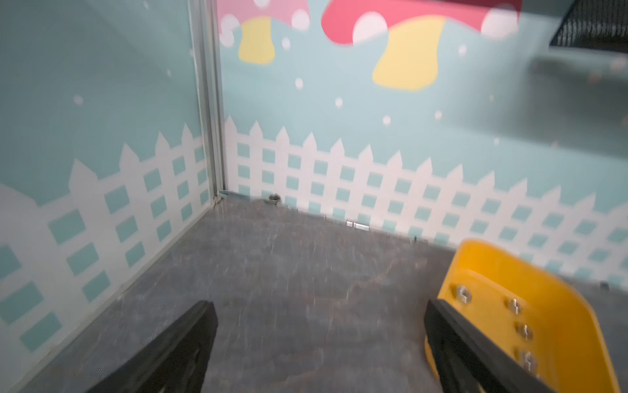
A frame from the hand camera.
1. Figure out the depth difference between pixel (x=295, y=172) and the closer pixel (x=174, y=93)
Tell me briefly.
Estimated 13.0 cm.
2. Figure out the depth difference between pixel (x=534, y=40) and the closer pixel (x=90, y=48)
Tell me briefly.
Estimated 8.7 cm.
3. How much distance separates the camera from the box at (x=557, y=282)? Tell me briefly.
Around 32.9 cm.
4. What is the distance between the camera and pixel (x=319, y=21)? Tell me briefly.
Looks like 36.5 cm.
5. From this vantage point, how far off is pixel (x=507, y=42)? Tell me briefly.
33.7 cm or so.
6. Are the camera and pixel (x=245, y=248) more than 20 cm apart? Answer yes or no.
yes
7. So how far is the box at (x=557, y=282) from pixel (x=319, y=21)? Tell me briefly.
Straight line: 53.3 cm.
